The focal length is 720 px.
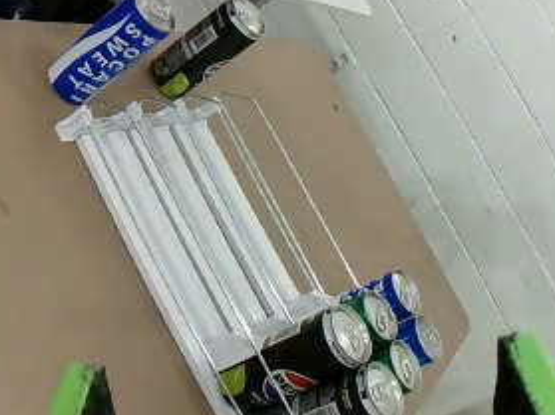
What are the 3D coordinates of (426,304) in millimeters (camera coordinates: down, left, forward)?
(157, -235, 1120)

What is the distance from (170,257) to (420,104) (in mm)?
1591

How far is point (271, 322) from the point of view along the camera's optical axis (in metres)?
0.753

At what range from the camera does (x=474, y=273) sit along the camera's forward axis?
2.133 meters

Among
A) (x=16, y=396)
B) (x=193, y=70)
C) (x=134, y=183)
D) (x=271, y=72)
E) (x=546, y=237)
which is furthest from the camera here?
(x=546, y=237)

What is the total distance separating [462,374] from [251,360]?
172.2cm

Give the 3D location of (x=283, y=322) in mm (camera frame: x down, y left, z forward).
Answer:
(124, -6, 767)

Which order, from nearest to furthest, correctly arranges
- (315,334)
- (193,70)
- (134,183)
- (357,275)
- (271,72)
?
(315,334)
(134,183)
(193,70)
(357,275)
(271,72)

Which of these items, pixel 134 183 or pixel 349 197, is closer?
pixel 134 183

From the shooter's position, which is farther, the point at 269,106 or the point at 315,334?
the point at 269,106

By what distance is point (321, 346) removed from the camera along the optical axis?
577mm

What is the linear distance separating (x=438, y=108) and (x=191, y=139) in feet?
4.754

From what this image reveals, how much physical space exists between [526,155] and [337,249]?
1244 mm

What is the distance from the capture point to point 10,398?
1.577 ft

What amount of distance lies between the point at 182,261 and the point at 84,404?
0.567 m

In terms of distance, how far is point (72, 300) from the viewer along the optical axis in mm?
571

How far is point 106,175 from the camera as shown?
65.9 cm

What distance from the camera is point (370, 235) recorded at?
1077 mm

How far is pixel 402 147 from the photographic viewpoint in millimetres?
2180

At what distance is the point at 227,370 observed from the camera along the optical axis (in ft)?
2.075

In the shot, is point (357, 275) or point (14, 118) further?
point (357, 275)

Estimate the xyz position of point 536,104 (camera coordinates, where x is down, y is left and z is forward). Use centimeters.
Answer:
(-29.4, -75.1, 198.1)

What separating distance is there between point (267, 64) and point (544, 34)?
1.213 metres
